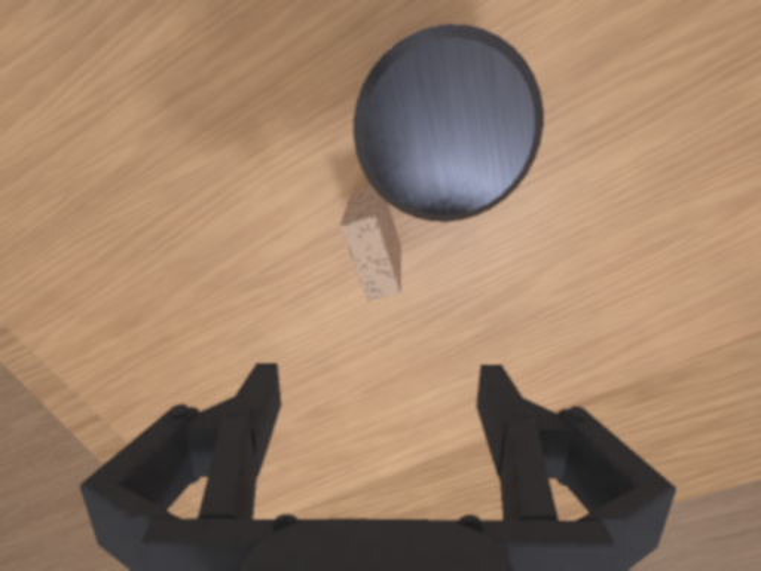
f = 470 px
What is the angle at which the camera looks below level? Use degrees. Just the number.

64

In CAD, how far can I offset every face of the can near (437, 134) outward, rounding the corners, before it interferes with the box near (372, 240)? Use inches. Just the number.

0.8

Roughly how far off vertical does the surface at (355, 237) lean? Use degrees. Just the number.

90

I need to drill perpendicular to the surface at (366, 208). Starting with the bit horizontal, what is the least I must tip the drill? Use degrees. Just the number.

0

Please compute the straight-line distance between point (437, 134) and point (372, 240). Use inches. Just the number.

3.3

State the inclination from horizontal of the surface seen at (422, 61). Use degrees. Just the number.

0

